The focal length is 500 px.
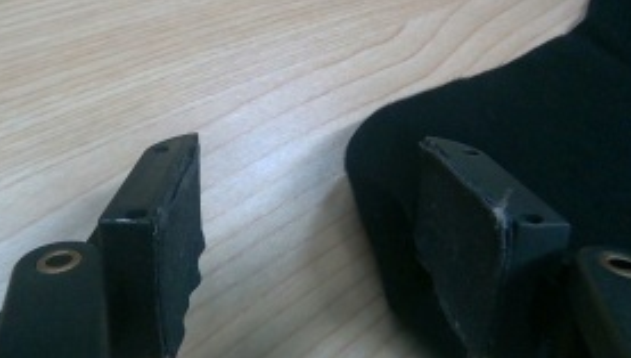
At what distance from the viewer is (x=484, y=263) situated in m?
0.08

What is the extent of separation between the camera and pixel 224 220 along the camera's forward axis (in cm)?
12.4

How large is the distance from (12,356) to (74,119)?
0.290 feet

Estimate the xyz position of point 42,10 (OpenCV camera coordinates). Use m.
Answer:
(-0.082, -0.051, 0.139)

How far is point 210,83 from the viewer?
144mm

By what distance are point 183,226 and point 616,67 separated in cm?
19.1

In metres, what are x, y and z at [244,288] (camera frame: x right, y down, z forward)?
(-0.017, 0.026, 0.117)

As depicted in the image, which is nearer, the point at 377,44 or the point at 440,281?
the point at 440,281

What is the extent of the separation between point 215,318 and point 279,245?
0.02 meters

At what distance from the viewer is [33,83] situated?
0.414 ft

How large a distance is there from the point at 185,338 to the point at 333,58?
101mm

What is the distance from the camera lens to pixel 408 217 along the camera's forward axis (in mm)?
118

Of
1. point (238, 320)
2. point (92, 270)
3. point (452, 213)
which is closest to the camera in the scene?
point (92, 270)

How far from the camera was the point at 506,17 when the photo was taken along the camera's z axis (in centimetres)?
20.6

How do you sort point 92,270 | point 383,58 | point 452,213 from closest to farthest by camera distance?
point 92,270
point 452,213
point 383,58

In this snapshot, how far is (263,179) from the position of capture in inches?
5.26

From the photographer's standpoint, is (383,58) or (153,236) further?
(383,58)

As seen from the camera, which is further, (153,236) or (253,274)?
(253,274)

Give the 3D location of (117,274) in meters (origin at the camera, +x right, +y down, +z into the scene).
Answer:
(-0.029, 0.014, 0.070)

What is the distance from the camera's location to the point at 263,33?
0.16 m

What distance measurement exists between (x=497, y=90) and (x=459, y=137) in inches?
1.37

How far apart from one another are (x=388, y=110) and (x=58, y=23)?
10.4 cm

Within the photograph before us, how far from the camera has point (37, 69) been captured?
12.9cm
